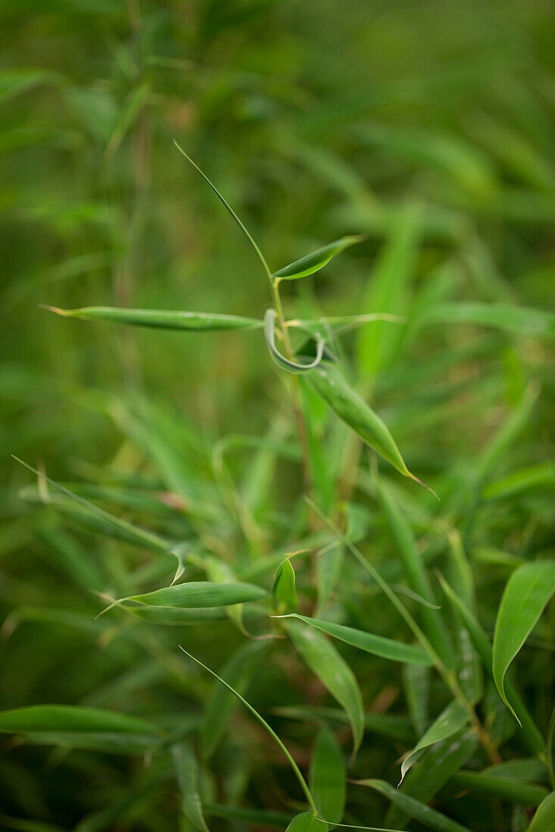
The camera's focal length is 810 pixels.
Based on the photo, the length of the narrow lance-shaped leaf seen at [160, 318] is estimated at 3.1 inches.
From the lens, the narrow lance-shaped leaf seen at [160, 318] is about 11.7 inches away.
